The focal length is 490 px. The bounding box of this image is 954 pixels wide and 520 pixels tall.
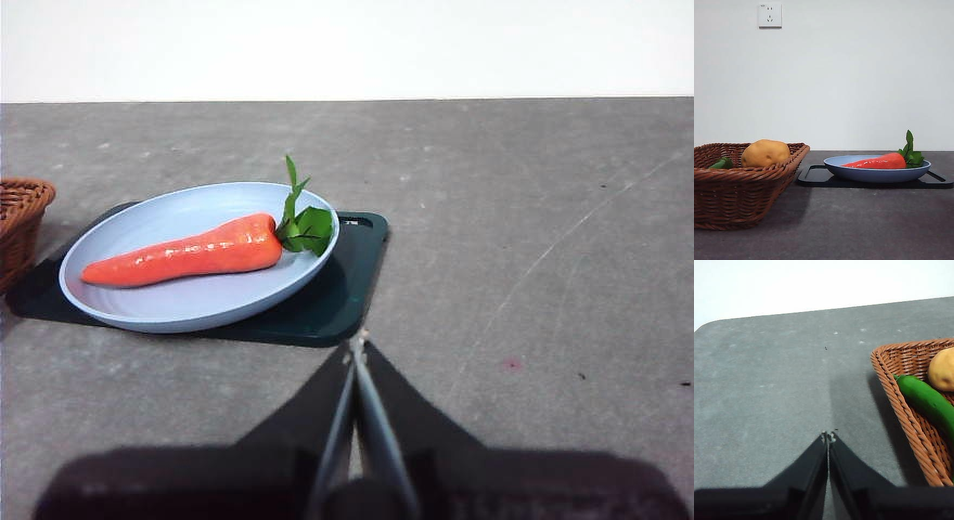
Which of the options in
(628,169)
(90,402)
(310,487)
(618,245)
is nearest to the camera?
(310,487)

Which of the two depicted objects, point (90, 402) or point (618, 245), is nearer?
point (90, 402)

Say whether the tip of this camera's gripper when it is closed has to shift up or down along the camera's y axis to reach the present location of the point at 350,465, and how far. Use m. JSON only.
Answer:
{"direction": "down", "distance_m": 0.070}

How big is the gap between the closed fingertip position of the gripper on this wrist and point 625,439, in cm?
18.4

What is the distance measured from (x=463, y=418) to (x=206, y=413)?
0.455ft

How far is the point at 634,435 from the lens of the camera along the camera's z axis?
240 millimetres

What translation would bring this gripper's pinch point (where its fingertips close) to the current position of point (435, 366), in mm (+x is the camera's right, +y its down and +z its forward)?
(46, 33, 164)

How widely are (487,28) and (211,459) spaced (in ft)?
2.343

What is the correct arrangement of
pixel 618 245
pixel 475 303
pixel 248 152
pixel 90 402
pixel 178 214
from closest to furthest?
1. pixel 90 402
2. pixel 475 303
3. pixel 618 245
4. pixel 178 214
5. pixel 248 152

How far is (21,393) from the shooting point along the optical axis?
290mm

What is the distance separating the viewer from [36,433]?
10.41 inches

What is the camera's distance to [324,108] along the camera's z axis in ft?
2.368

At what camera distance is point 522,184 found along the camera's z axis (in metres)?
0.471

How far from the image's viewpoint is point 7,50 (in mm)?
806

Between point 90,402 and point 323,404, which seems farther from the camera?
point 90,402

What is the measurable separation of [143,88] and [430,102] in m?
0.468

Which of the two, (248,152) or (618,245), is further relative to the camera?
(248,152)

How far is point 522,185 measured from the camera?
1.538 feet

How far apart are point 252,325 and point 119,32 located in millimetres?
659

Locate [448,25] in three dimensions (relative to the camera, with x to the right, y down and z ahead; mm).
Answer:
(126, -317, 666)

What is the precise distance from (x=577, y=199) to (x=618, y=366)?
20.5 centimetres

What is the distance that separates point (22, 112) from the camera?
81.2 centimetres

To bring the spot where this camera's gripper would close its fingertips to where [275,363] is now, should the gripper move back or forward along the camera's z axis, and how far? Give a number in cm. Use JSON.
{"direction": "forward", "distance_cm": 17.4}

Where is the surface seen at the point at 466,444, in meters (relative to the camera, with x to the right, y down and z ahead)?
(0.018, 0.030, 0.079)

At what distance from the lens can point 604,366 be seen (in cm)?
27.8

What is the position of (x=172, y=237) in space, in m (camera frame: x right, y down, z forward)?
(-0.151, -0.017, 0.404)

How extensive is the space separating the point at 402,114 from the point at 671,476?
0.551m
